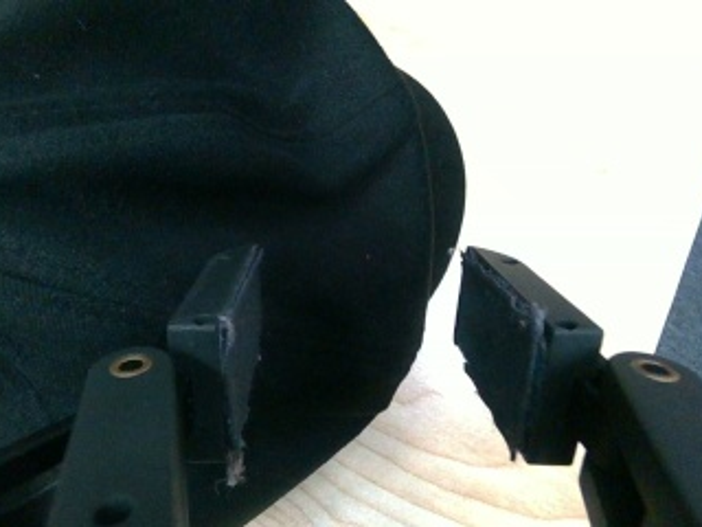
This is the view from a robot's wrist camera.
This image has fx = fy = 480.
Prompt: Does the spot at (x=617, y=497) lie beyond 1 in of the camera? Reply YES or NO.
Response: YES

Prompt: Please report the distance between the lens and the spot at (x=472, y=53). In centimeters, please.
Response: 27.6 cm

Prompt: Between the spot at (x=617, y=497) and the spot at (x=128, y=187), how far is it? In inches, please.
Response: 4.9 in

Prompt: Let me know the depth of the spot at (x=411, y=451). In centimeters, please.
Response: 21.2 cm

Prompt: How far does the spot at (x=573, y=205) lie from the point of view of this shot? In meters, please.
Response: 0.268 m

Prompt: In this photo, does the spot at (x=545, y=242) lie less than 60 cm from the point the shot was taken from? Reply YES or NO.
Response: YES

